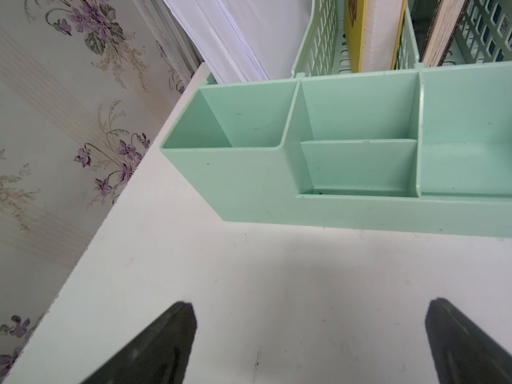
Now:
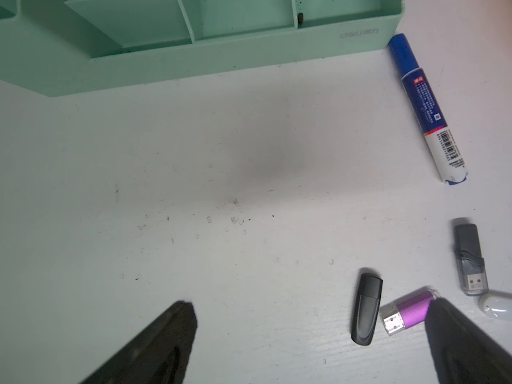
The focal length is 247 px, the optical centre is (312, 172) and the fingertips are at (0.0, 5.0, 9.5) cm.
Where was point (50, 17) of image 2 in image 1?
[292, 152]
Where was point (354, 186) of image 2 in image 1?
out of view
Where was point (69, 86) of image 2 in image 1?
[252, 215]
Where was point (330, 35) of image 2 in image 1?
out of view
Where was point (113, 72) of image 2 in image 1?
[306, 211]
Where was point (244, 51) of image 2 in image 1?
[472, 216]
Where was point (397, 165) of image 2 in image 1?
out of view
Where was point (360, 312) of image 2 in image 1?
out of view
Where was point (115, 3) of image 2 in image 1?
[344, 148]
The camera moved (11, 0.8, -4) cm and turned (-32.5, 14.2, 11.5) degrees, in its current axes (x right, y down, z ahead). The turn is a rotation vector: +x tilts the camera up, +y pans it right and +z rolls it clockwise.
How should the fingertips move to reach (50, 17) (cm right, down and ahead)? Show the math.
In image 1: (292, 152)
Lens distortion: small
With the camera's turn undone = (292, 152) rotated by (32.5, -14.2, -11.5) degrees = (190, -8)
Shift in x = 190 - 50 = 140 px
Pixels from centre = 190 - 312 = -122 px
Depth = (focal length * move right - pixels from centre * move ahead) / shift = (247 * 11 - (-122) * (-4)) / 140 = (2717 - 488) / 140 = 2229 / 140 = 15.9 cm
Right of the camera ≈ -17.0 cm
Down from the camera ≈ -9.4 cm
Offset = (right, down, depth) - fingertips = (-17.0, -9.4, 15.9) - (0.0, 5.0, 9.5) = (-17.0, -14.4, 6.4) cm
Would closing now pinch that exact spot? no
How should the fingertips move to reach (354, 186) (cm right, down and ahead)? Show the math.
In image 1: out of view, so can't triangulate
Estimated depth ≈ 21.7 cm
Right of the camera = (x - centre x) * depth / focal length = (354 - 312) * 21.7 / 247 = 3.7 cm
Down from the camera = (y - centre y) * depth / focal length = (186 - 172) * 21.7 / 247 = 1.2 cm
Offset = (right, down, depth) - fingertips = (3.7, 1.2, 21.7) - (0.0, 5.0, 9.5) = (3.7, -3.8, 12.2) cm
Would closing now pinch that exact spot? no
